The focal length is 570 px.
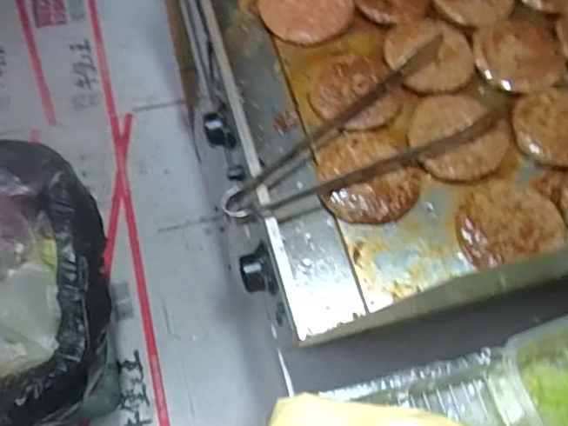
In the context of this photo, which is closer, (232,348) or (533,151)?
(533,151)

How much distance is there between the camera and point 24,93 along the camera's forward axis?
1.589 meters

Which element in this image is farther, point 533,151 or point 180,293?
point 180,293

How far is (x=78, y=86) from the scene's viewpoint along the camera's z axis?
1590 mm

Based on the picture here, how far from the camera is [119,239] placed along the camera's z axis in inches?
57.27

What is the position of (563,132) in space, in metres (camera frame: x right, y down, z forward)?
(0.273, -0.079, 0.556)

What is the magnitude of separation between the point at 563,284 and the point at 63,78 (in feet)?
4.619

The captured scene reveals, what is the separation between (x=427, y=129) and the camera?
552 millimetres

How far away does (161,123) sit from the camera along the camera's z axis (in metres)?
1.556

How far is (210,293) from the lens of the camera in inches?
54.60

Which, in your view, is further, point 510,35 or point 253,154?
point 510,35

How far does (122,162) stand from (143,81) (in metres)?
0.246

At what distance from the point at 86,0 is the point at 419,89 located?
1.443 metres

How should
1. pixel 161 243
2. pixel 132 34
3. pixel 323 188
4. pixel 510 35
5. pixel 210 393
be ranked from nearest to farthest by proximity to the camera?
pixel 323 188 → pixel 510 35 → pixel 210 393 → pixel 161 243 → pixel 132 34

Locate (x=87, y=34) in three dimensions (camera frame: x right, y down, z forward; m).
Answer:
(-0.573, -0.521, 1.658)

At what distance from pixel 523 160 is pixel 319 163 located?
0.668 ft

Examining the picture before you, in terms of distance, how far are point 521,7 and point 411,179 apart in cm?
27.2

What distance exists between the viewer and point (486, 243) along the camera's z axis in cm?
50.6

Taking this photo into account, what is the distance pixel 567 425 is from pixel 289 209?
35.2 cm

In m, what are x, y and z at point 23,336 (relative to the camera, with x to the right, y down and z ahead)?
(-0.397, 0.188, 0.868)

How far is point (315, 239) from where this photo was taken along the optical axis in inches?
20.91

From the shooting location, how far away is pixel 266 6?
624 millimetres

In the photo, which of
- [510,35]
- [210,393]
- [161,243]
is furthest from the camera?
[161,243]
